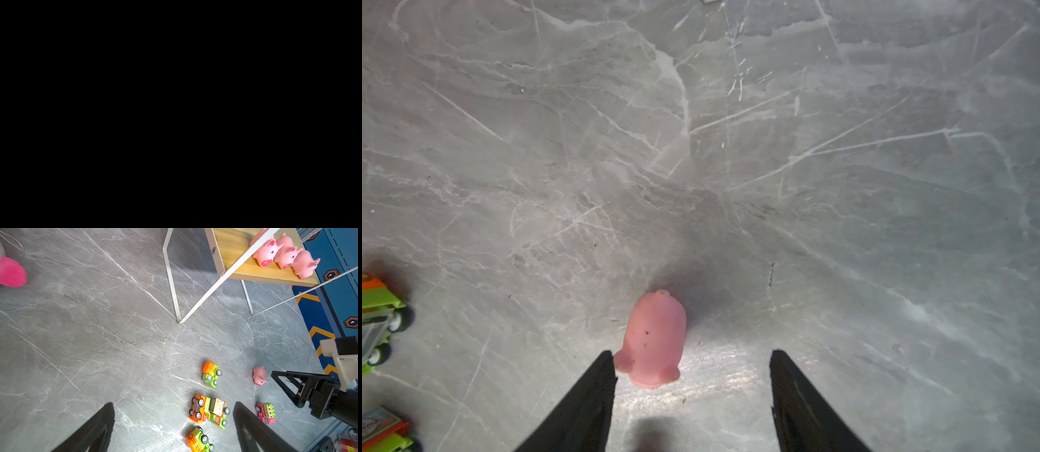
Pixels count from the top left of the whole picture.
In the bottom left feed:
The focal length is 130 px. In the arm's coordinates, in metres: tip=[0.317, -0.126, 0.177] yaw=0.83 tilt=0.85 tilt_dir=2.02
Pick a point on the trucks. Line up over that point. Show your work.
Trucks: pixel (211, 410)
Where the gripper would land: (142, 392)
Offset right in the image ≈ 0.141 m
Offset up in the image ≈ -0.037 m
Image right, in the arm's axes = (cos(yaw), sin(yaw)) = (cos(0.83), sin(0.83)) = (0.675, 0.738)
Image up, in the arm's axes = (-sin(yaw), cos(yaw)) = (-0.738, 0.675)
Move = offset right × image right + offset up × image up = 0.141 × (0.675, 0.738) + (-0.037) × (-0.738, 0.675) = (0.122, 0.079) m
New position = tip + move = (0.317, -0.126) + (0.122, 0.079) = (0.439, -0.047) m
Distance to move = √(0.122² + 0.079²) = 0.145 m
Already lined up (within 0.02 m)? 0.145 ≥ 0.02, so no
